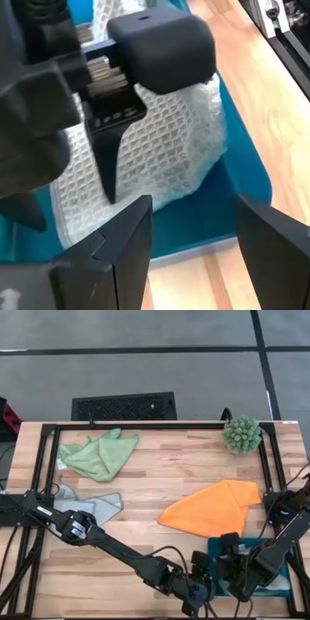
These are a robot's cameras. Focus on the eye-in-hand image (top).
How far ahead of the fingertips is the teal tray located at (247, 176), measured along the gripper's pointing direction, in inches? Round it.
~2 inches

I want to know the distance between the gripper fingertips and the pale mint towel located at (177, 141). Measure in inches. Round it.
~3 inches

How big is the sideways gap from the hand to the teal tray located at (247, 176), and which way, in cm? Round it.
right 4 centimeters

